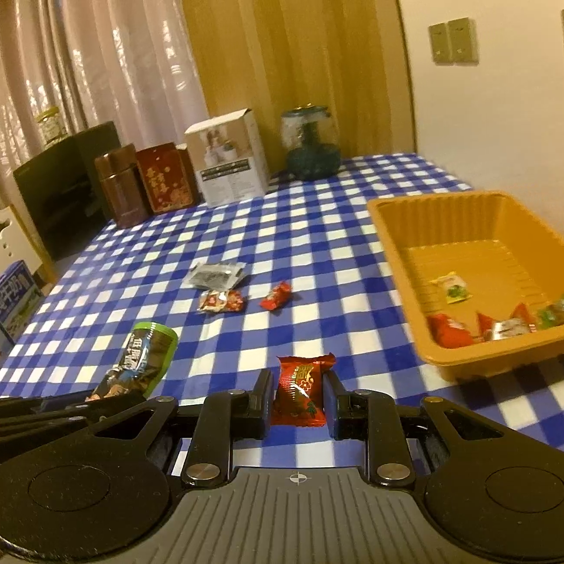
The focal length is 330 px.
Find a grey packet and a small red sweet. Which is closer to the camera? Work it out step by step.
Grey packet: at (216, 274), depth ≈ 41.5 cm
Small red sweet: at (275, 296), depth ≈ 36.2 cm
Comparison: 36.2 < 41.5
Answer: small red sweet
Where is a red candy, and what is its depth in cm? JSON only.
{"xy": [299, 390], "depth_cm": 13.5}
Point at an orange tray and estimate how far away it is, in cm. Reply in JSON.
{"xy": [398, 226], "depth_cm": 39.9}
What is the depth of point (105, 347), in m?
0.37
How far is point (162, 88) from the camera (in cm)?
127.0
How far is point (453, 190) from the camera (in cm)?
54.0
